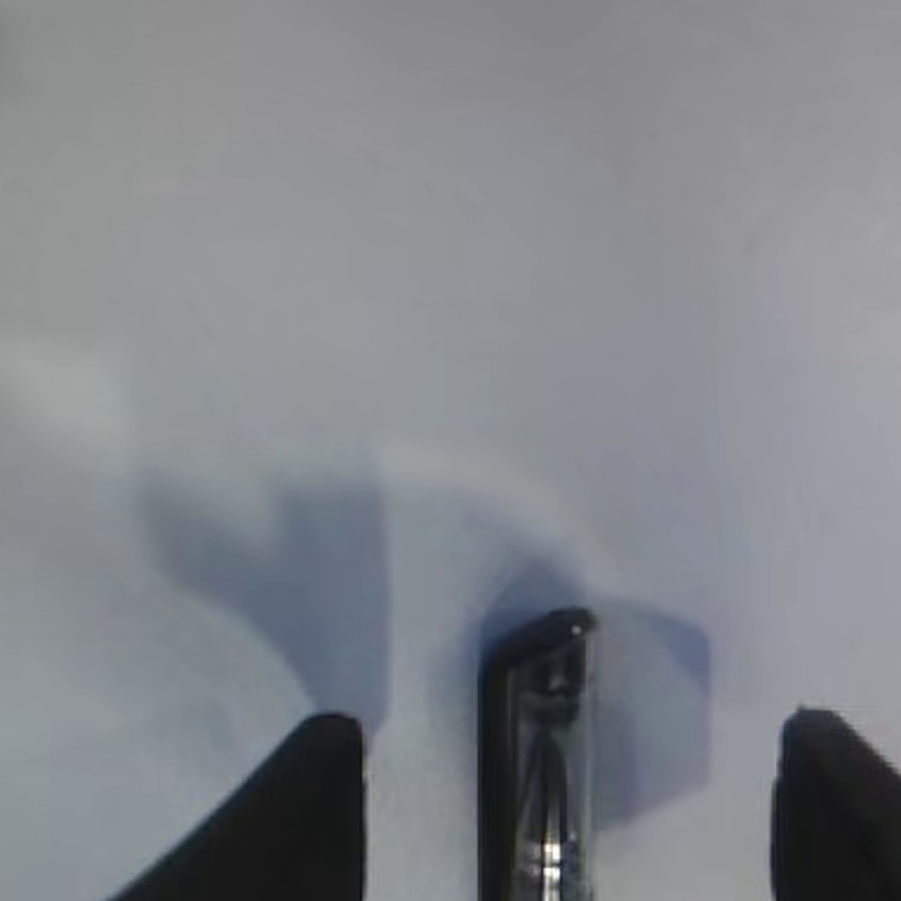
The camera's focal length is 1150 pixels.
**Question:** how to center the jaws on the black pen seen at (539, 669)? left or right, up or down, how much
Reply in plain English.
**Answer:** Shift it 0.1 inches left and 0.5 inches up.

